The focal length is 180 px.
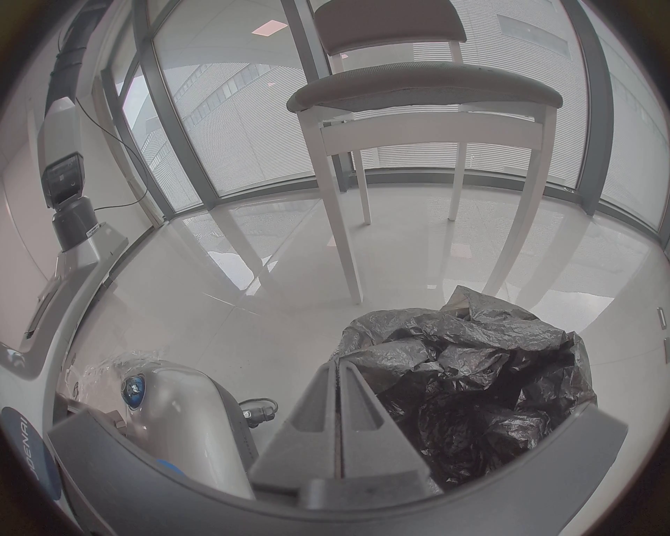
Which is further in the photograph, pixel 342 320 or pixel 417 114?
pixel 342 320

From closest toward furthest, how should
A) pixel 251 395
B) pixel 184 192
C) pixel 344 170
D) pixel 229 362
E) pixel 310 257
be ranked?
pixel 251 395 < pixel 229 362 < pixel 310 257 < pixel 344 170 < pixel 184 192

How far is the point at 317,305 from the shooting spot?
490 millimetres

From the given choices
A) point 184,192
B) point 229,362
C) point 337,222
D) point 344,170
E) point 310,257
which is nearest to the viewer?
point 337,222

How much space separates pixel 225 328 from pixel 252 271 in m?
0.248

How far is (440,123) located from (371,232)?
0.504m

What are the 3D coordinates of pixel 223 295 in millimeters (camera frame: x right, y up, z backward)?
(-420, -103, -614)

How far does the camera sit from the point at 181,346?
1.579 feet

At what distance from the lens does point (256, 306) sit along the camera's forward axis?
540mm

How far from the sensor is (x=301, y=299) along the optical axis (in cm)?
51.9

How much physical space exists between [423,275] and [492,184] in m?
0.763

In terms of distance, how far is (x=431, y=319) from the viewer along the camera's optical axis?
0.113 metres

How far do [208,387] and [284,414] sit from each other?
8.41 inches

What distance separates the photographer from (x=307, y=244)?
2.307 feet

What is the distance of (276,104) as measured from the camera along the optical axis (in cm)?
83.5

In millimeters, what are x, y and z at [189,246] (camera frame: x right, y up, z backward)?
(-1016, 150, -1048)

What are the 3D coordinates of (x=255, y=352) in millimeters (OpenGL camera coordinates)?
(-207, -220, -424)

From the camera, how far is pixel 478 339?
0.089 metres

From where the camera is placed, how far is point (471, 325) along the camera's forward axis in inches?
3.87

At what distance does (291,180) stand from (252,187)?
407mm

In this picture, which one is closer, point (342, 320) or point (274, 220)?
point (342, 320)

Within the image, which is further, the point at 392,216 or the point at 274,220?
the point at 274,220

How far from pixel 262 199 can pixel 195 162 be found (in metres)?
0.894
